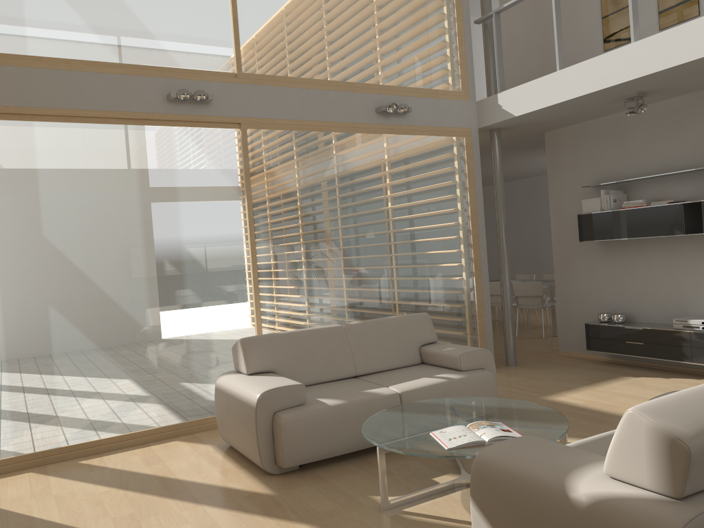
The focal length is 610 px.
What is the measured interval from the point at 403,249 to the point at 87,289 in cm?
301

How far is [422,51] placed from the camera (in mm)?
6445

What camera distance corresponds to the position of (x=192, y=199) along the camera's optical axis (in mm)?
5227

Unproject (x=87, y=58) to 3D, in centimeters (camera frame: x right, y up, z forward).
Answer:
(-210, 163, 484)

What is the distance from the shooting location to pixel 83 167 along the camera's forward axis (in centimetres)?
480

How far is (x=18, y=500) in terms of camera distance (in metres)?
3.91

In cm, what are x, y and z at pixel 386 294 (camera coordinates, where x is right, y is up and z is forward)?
(35, -31, 615)

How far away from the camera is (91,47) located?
15.9 feet

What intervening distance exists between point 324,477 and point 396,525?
86cm

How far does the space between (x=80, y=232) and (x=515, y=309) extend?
9762mm

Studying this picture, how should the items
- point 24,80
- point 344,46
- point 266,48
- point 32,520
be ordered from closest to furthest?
1. point 32,520
2. point 24,80
3. point 266,48
4. point 344,46

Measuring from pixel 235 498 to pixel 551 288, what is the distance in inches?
250

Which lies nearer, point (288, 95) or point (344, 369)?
point (344, 369)

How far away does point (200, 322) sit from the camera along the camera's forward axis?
524 centimetres

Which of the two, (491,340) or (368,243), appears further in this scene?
(491,340)

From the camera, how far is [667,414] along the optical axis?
6.49 feet

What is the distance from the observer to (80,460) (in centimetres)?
465

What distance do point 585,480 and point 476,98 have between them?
941cm

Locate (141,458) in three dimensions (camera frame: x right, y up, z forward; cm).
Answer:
(-157, -146, 457)

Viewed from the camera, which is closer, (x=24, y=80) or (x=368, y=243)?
(x=24, y=80)

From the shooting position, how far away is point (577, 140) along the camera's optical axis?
6.99 metres

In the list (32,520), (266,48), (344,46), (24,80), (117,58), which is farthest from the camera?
(344,46)

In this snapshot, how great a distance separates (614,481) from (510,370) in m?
4.75
